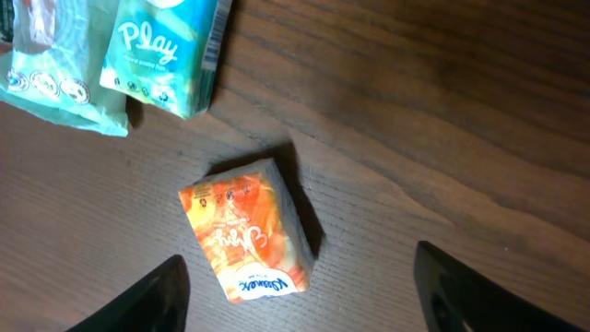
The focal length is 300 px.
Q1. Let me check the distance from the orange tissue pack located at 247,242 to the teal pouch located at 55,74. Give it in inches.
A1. My estimate is 5.0 inches.

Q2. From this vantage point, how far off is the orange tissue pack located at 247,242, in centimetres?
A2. Maybe 15.2 centimetres.

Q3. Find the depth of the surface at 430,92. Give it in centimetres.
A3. It's 15.0 centimetres away.

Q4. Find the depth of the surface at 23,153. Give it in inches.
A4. Roughly 8.2 inches from the viewpoint.

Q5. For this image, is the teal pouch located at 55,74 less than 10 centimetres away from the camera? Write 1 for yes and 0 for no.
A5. 0

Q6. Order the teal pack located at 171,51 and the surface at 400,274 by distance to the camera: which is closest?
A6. That's the teal pack located at 171,51.

